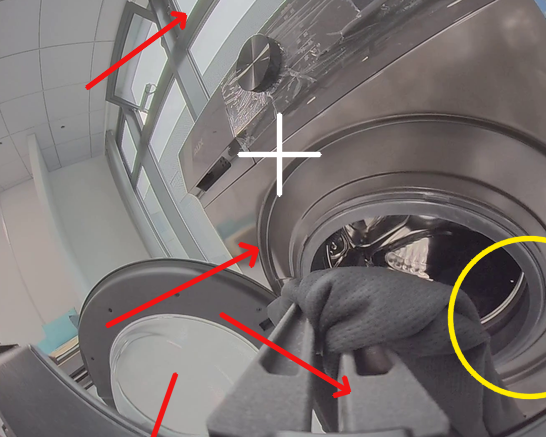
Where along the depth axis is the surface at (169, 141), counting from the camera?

Around 2199 mm

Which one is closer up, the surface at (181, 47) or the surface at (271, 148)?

The surface at (271, 148)

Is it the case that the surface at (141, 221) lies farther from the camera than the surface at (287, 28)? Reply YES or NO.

YES

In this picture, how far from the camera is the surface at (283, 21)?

Around 155 mm

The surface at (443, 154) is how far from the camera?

Around 130 mm

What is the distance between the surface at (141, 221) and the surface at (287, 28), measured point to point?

Around 4071 mm

